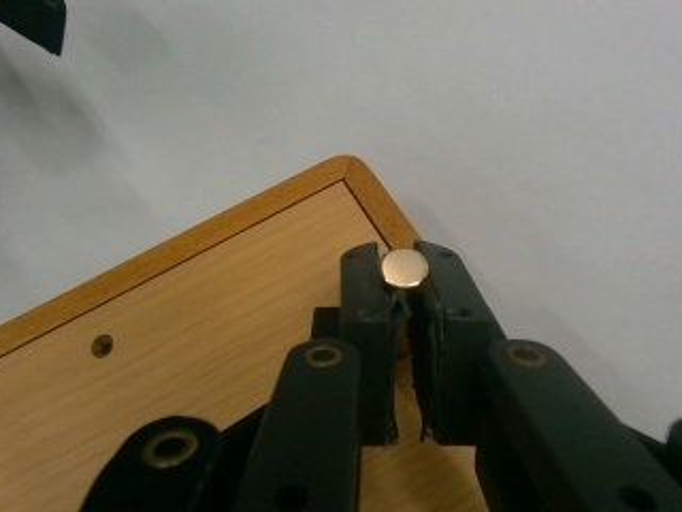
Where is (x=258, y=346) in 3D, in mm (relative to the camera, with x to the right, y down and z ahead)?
(-17, 19, 98)

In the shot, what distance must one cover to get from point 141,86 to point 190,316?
140 mm

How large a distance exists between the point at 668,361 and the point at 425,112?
0.121 m

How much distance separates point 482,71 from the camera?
0.192 m

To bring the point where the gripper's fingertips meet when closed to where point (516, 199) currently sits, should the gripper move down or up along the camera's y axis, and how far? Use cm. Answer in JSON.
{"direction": "up", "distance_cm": 2.6}

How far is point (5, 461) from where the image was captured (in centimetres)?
9.3

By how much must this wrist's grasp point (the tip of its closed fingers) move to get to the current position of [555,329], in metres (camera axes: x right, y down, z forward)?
(0.053, 0.016, 0.027)

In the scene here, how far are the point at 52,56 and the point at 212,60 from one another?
75 millimetres

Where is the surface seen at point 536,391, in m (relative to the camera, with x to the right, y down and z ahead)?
(0.026, 0.018, 0.061)

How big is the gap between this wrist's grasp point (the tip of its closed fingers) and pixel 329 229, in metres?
0.021

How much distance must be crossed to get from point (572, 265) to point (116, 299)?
5.26 inches

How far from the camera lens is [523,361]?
0.224 feet

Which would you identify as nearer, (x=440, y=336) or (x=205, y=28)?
(x=440, y=336)

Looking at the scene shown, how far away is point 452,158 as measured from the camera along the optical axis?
17.3 cm

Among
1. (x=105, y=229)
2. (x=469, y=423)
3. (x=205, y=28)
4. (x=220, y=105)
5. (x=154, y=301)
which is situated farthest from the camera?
(x=205, y=28)

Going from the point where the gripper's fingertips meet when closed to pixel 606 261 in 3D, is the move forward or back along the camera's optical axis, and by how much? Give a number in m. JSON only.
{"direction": "forward", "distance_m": 0.036}

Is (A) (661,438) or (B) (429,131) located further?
(B) (429,131)

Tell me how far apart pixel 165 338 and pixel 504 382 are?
0.071 meters

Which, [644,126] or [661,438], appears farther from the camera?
[644,126]

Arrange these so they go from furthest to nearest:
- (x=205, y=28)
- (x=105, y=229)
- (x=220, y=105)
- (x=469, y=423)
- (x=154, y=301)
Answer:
1. (x=205, y=28)
2. (x=220, y=105)
3. (x=105, y=229)
4. (x=154, y=301)
5. (x=469, y=423)

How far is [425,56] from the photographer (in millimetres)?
199

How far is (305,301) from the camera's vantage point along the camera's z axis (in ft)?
0.338

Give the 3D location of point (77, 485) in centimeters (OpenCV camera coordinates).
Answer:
(-5.0, 4.4, 8.9)

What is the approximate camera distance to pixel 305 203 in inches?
4.89

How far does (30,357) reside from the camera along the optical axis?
0.334ft

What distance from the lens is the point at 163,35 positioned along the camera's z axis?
0.709ft

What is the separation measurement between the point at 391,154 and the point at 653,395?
4.55 inches
